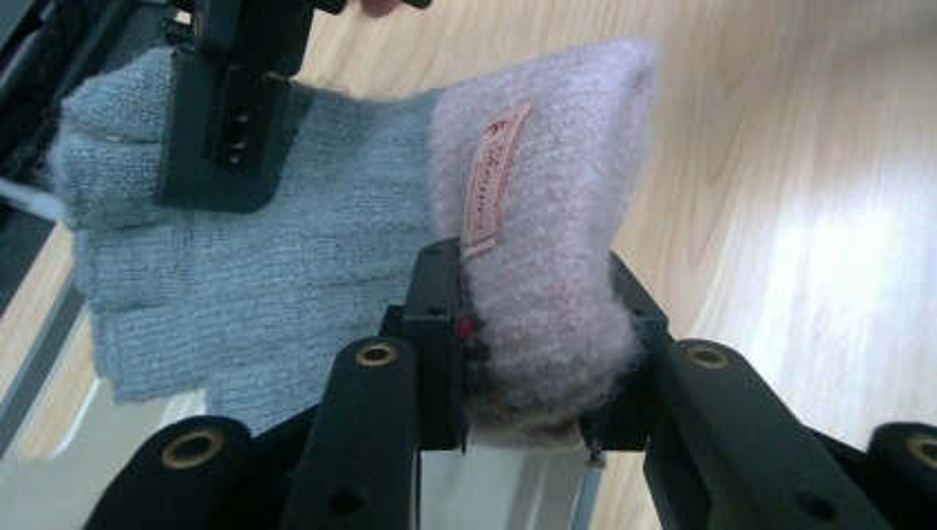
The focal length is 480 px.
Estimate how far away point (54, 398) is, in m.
0.239
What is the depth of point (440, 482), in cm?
24.2
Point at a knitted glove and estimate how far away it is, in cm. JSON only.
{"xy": [233, 294], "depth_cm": 11.7}
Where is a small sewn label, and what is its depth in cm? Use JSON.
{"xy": [496, 144], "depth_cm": 9.5}
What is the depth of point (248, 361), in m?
0.109
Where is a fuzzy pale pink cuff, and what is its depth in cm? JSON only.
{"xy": [558, 336], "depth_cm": 7.8}
